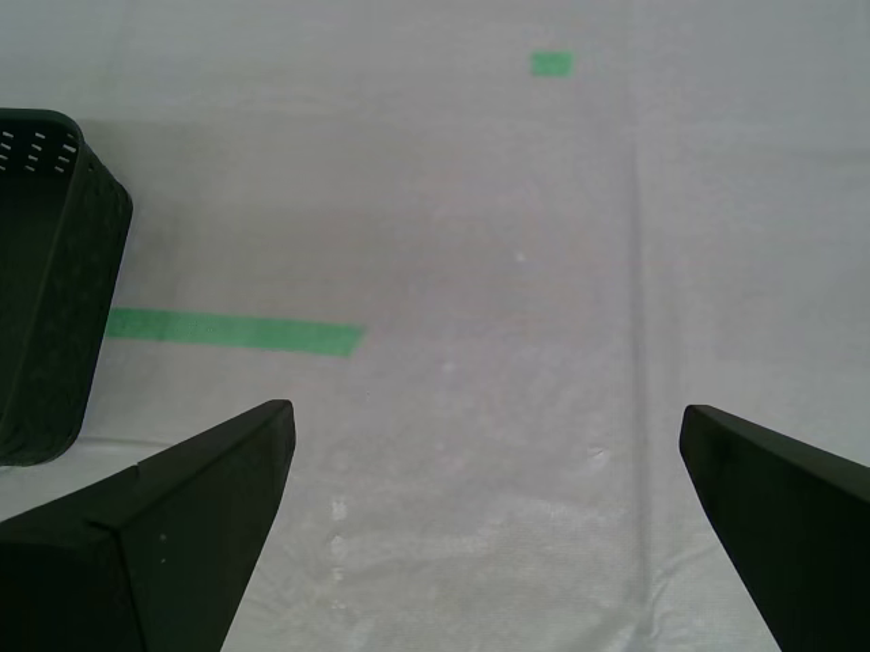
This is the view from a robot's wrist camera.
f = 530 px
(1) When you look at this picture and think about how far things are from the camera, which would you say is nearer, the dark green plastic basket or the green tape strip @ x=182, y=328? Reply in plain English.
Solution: The dark green plastic basket, it seems.
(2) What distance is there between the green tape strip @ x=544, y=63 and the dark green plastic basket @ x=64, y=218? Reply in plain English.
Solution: It comes to 31.3 centimeters.
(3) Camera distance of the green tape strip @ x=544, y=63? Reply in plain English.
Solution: I'd say 36.8 centimeters.
